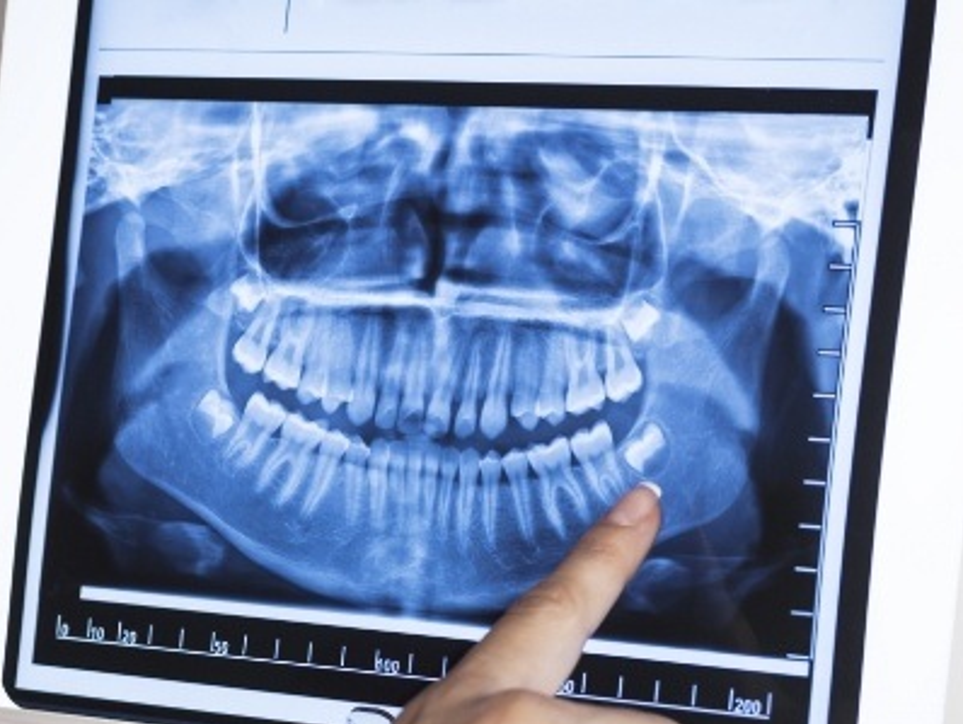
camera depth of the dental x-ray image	64 cm
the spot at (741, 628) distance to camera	61 cm
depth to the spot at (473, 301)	64 cm
